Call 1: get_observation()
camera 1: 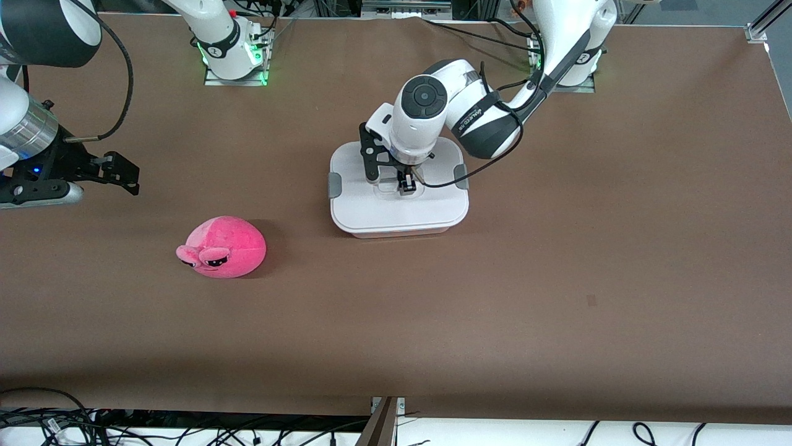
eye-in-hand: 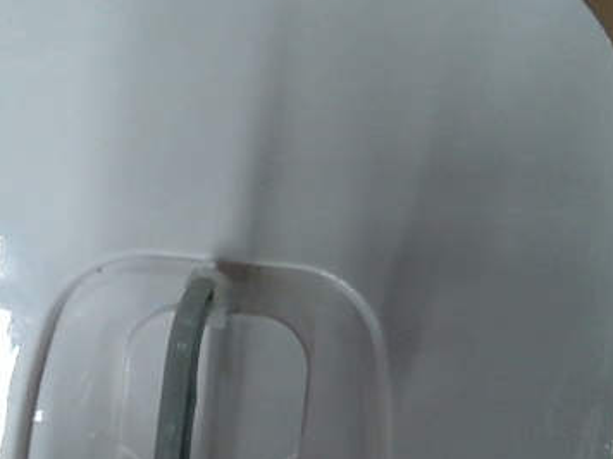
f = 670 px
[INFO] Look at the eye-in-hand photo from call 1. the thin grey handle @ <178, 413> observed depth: 183 millimeters
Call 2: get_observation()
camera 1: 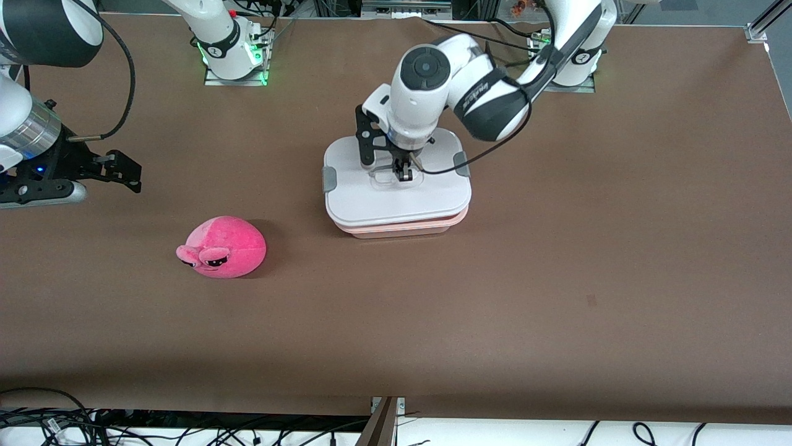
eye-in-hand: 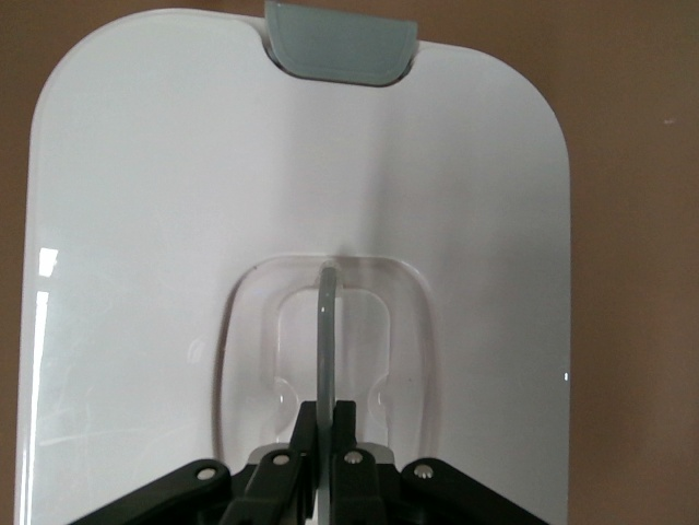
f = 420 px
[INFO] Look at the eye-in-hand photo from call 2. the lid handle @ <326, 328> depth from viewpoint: 170 millimeters
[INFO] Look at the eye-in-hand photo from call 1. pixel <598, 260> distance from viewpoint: 213 millimeters
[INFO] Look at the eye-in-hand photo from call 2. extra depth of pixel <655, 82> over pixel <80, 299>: 195 millimeters
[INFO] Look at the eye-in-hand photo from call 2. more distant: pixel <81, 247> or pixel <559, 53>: pixel <559, 53>
